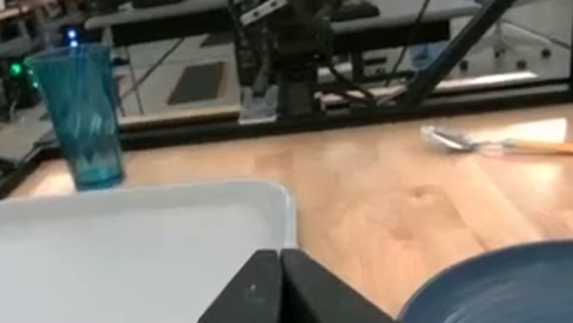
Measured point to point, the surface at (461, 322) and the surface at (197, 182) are 31 centimetres apart.
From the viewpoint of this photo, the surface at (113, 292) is 43 centimetres away.
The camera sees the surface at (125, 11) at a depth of 109 centimetres.
